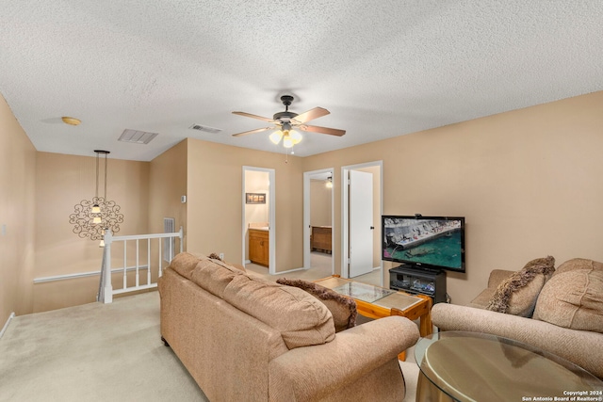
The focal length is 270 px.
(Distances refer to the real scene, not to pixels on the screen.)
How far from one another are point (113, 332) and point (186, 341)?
1370mm

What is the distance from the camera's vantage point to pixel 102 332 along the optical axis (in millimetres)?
2826

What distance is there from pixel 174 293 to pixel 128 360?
72cm

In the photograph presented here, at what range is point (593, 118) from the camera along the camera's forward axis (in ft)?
8.75

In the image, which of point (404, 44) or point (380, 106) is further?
point (380, 106)

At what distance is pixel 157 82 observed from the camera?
8.02ft

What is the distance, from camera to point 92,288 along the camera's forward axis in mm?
5957

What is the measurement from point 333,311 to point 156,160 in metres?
5.75

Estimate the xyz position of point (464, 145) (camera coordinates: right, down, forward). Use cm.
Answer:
(213, -73, 355)

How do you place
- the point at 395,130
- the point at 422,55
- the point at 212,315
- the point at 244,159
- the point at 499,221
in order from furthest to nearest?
the point at 244,159
the point at 395,130
the point at 499,221
the point at 422,55
the point at 212,315

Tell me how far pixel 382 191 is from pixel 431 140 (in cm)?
106

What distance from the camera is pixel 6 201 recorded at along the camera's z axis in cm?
288

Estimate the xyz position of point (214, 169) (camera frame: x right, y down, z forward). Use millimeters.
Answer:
(-1471, -525, 4590)

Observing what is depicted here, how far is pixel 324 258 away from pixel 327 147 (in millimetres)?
3381

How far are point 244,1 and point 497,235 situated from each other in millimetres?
3559

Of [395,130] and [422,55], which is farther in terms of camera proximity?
[395,130]

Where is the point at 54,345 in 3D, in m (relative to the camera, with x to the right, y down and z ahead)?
(-2.32, 1.36, 2.55)

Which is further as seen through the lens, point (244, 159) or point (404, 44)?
point (244, 159)

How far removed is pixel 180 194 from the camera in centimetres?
459

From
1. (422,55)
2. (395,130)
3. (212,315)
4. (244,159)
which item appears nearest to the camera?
(212,315)

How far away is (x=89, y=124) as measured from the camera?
3666 mm

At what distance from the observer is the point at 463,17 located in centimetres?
163

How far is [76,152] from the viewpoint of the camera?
5.63 meters
